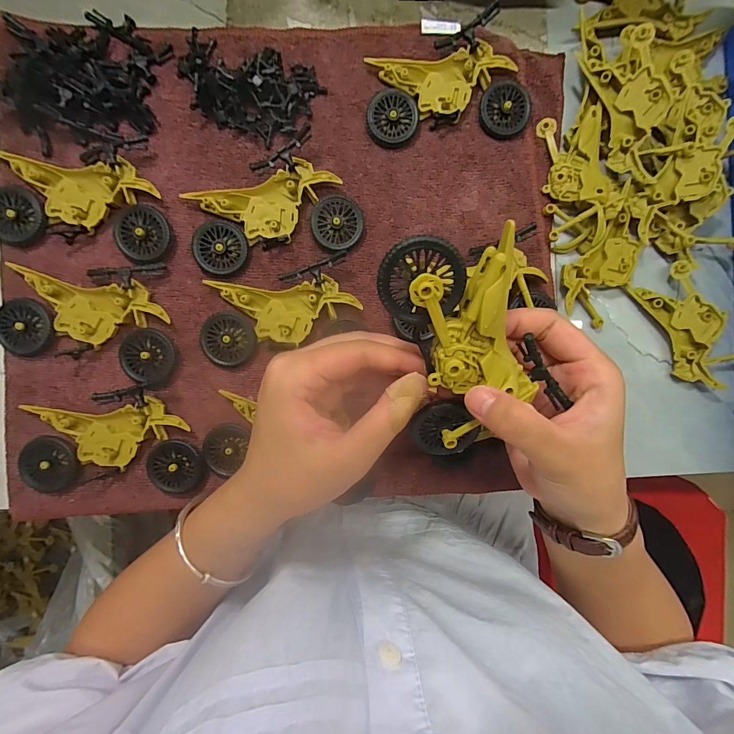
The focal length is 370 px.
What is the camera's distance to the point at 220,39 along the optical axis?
0.909 feet

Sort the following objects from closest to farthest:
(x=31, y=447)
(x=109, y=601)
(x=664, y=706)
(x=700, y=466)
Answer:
(x=664, y=706) < (x=109, y=601) < (x=31, y=447) < (x=700, y=466)

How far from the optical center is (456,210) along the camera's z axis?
0.28 m

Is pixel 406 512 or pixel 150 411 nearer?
pixel 150 411

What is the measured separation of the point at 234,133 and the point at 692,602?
0.84 meters

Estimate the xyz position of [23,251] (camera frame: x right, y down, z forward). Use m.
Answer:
(-0.234, -0.078, 0.268)

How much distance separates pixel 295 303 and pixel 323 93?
152 millimetres

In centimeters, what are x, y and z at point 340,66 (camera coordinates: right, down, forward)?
(-1.8, -21.5, 28.0)

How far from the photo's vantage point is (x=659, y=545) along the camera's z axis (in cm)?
56.4

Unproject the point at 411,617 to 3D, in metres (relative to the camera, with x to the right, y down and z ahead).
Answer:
(0.025, 0.139, 0.199)

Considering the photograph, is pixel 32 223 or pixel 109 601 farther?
pixel 32 223

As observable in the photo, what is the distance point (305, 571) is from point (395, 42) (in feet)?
1.21

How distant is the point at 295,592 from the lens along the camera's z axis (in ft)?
0.68

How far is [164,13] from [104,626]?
0.41 m

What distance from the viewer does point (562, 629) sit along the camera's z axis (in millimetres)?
201

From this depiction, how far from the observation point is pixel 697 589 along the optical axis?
21.19 inches

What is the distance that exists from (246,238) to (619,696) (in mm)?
338

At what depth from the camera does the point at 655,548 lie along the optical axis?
566mm

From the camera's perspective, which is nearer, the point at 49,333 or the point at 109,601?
the point at 109,601

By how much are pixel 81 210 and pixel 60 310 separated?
0.07 metres

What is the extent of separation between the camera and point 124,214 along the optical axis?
0.27 meters

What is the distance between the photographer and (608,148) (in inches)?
10.96

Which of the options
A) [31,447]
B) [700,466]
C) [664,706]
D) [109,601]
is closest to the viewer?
[664,706]
